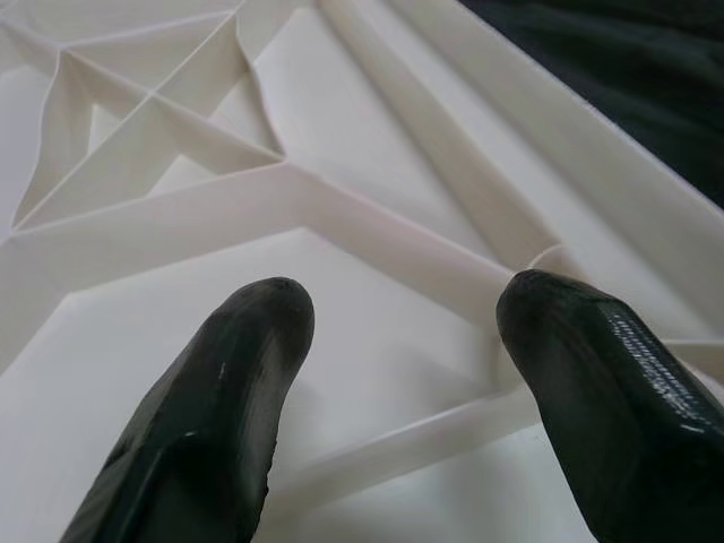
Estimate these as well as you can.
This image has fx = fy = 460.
**How much is the distance from the ribbed underside at (373, 181) to point (697, 59)? Tell me briefly.**
That's roughly 20.0 centimeters.

**Tell me if point (268, 246) is beyond 9 centimeters from the camera. True or false?**
true

**Of point (74, 125) and point (5, 273), which has the smaller depth? Tell me briefly.**
Point (5, 273) is nearer.

**Estimate how far from the lens the ribbed underside at (373, 181) is. Tell me briefly.**
About 17.9 centimeters.

**Is point (91, 48) nearer to the point the photo was taken from than point (229, 320)? True or false?**
false

